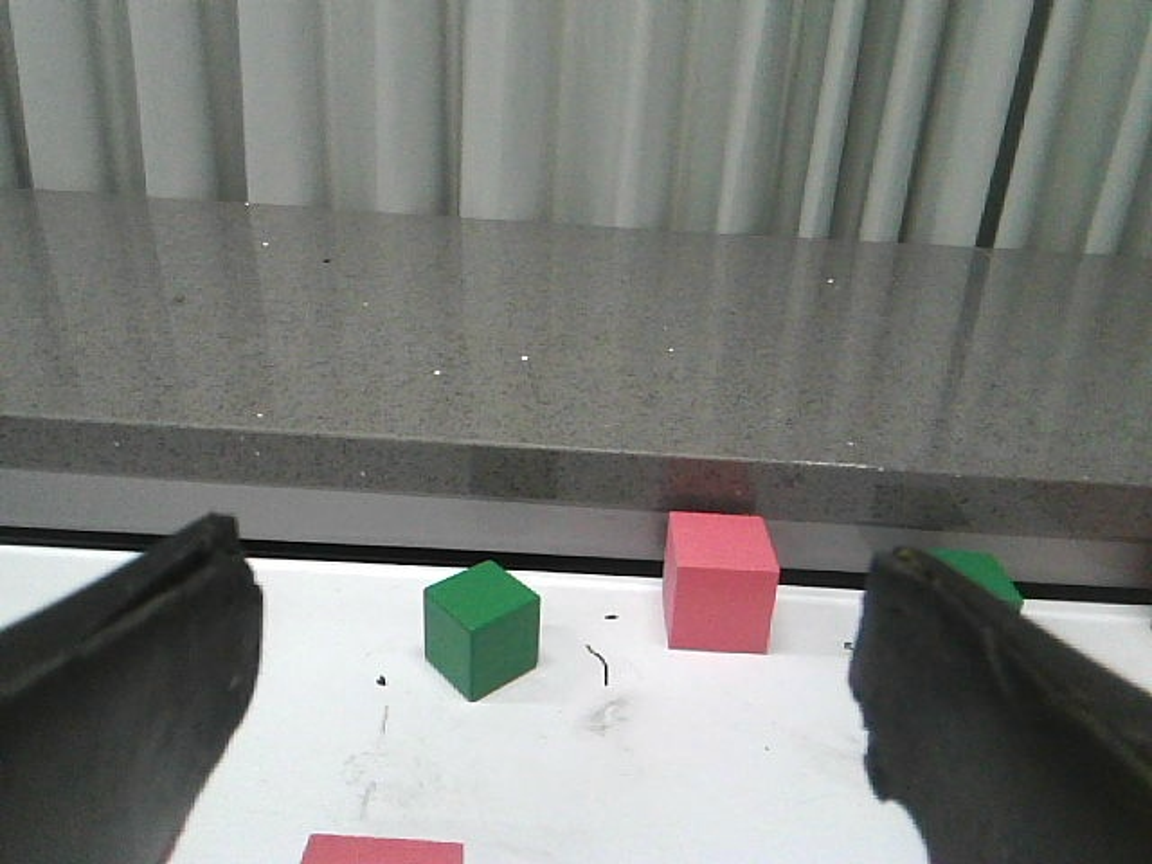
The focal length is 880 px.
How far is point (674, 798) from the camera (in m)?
0.43
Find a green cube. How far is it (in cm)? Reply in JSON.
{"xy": [481, 627], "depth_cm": 46.9}
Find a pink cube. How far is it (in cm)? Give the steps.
Pixel: (720, 580)
Endpoints: (716, 652), (725, 514)
Size in pixels = √((725 - 716)² + (652 - 514)²) = 138 px
Real size ≈ 8.4 cm
Distance from the camera = focal length × real size / size in pixels = 880 × 8.4 / 138 = 53.6 cm
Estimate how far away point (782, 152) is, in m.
1.14
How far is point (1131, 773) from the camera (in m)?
0.06
